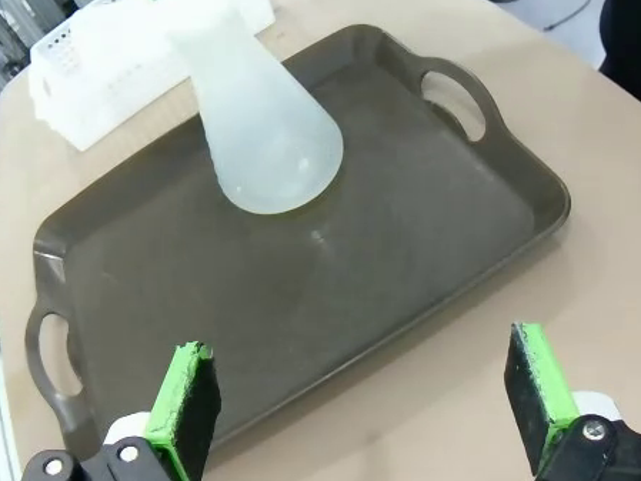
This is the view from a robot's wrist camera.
Operator: Distance of the upright flask at pixel column 259, row 116 from camera < 20 centimetres? Reply YES or NO.
Robot: NO
Operator: In this image, is the point at column 103, row 23 over 90 centimetres away from the camera? Reply YES or NO.
Robot: NO
Operator: Which is the more distant of the point at column 234, row 413 and the point at column 543, row 480?
Robot: The point at column 234, row 413
